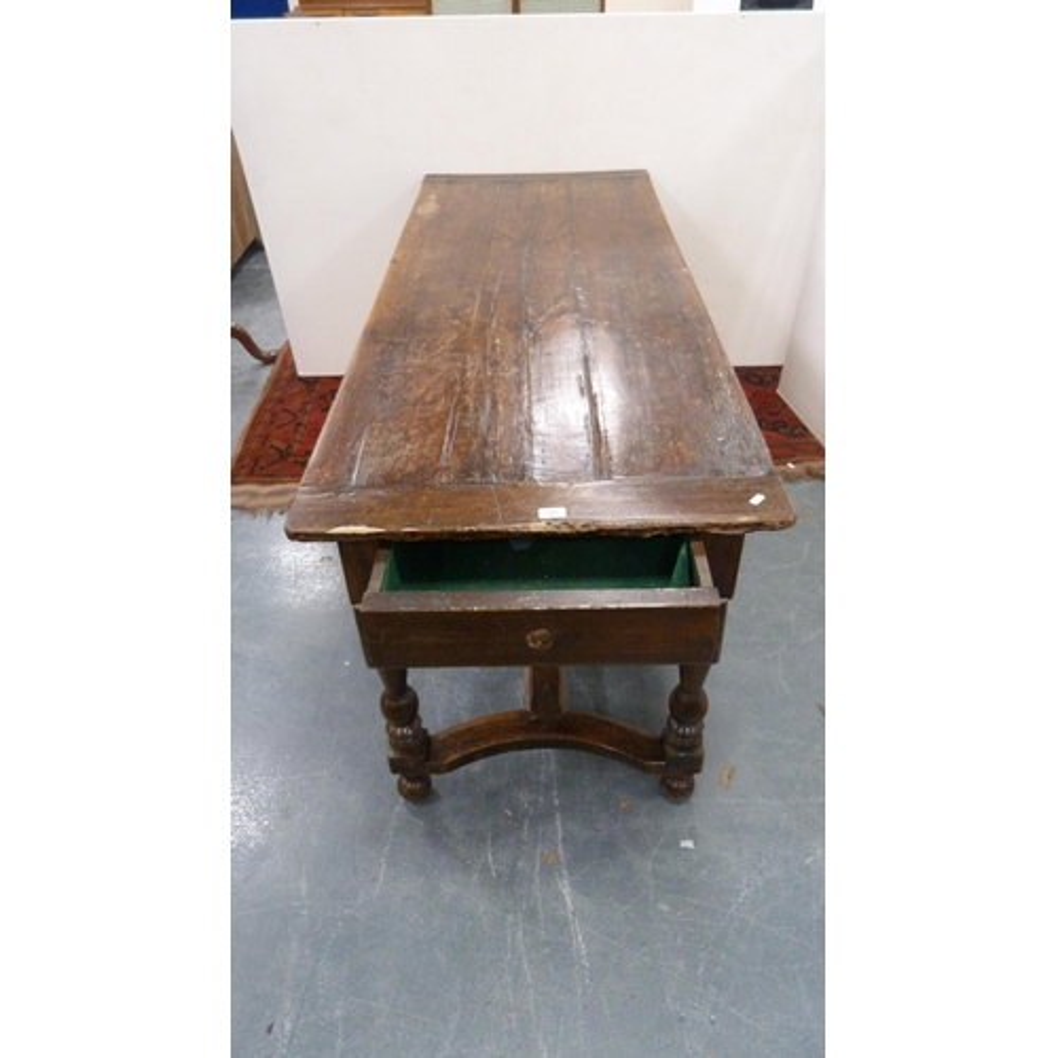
Operator: Where along the depth axis is the open drawer near (542, 604), counting from the camera?
(a) 0.67 m
(b) 1.41 m
Robot: b
Operator: depth of the patterned rug near (312, 400)
(a) 6.04 m
(b) 3.13 m
(c) 1.62 m
Robot: b
Operator: From where this photo was taken, how far away is the spot at (767, 642)?
(a) 4.40 m
(b) 2.19 m
(c) 8.82 m
(d) 1.09 m
Robot: b
